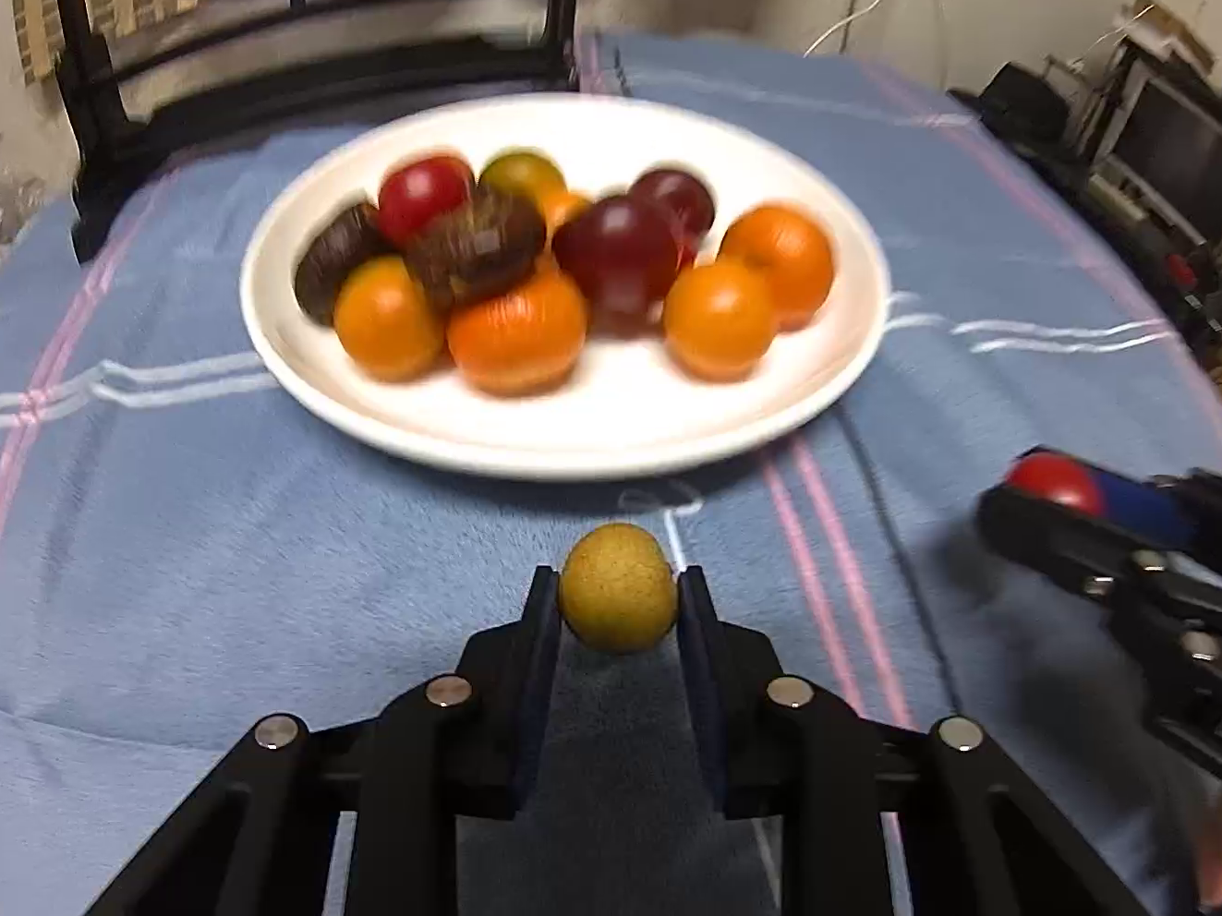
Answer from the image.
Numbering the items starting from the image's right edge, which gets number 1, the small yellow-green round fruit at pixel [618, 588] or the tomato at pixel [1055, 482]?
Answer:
The tomato
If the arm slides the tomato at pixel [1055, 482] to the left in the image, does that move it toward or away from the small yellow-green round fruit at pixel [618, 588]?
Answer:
Toward
